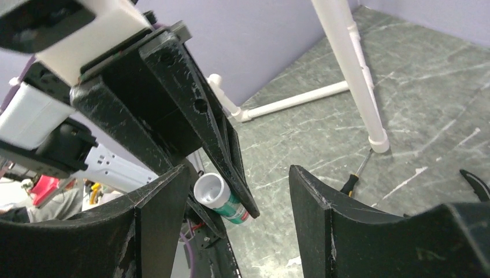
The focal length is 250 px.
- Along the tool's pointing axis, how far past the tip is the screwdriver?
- 6.5 inches
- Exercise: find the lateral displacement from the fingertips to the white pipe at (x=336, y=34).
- right: 4.4 inches
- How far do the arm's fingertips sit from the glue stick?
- 1.1 inches
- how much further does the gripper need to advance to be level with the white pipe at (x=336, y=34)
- 8.5 inches
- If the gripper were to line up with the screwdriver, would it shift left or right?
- right
